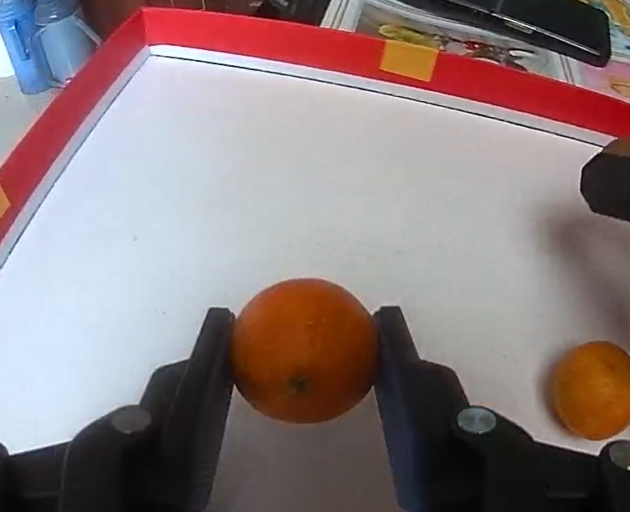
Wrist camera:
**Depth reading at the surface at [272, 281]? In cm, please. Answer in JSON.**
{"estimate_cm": 17.6}

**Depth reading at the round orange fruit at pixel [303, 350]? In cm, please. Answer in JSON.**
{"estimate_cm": 10.3}

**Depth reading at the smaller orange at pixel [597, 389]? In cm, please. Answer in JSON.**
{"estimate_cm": 13.2}

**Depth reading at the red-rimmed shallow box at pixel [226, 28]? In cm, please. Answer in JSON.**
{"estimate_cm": 22.8}

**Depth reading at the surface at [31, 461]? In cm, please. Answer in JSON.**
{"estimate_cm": 7.3}

